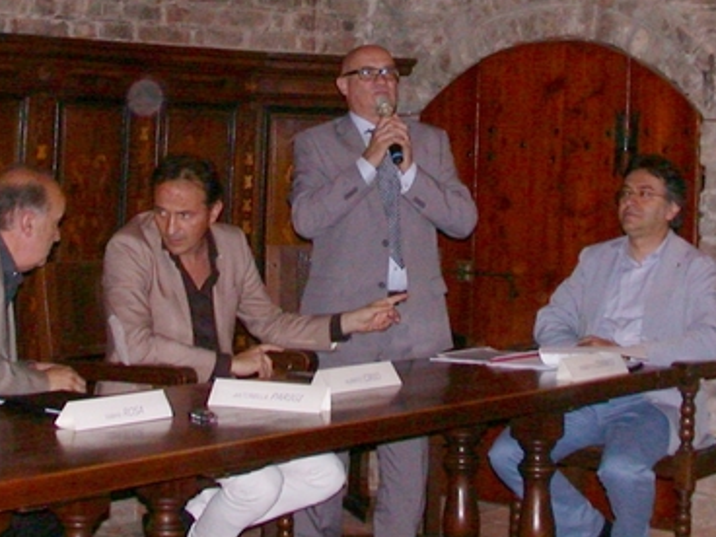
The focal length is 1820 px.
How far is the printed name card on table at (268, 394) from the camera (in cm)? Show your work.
Edge pixels: (209, 393), (331, 400)
Physical size ≈ 28.4 cm
Size in pixels = √((331 - 209)² + (400 - 393)²) = 122 px
Depth = focal length × physical size / size in pixels = 1820 × 28.4 / 122 = 423.7 cm
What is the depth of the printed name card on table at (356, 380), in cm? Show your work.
Edge pixels: (313, 384), (398, 374)
Physical size ≈ 21.8 cm
Size in pixels = √((398 - 313)² + (384 - 374)²) = 86 px
Depth = focal length × physical size / size in pixels = 1820 × 21.8 / 86 = 461.3 cm
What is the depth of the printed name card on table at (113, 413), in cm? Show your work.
Edge pixels: (54, 422), (171, 407)
Physical size ≈ 25.7 cm
Size in pixels = √((171 - 54)² + (422 - 407)²) = 118 px
Depth = focal length × physical size / size in pixels = 1820 × 25.7 / 118 = 396.4 cm
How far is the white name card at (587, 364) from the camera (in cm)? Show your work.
Edge pixels: (556, 372), (627, 363)
Physical size ≈ 20.3 cm
Size in pixels = √((627 - 556)² + (372 - 363)²) = 72 px
Depth = focal length × physical size / size in pixels = 1820 × 20.3 / 72 = 513.1 cm
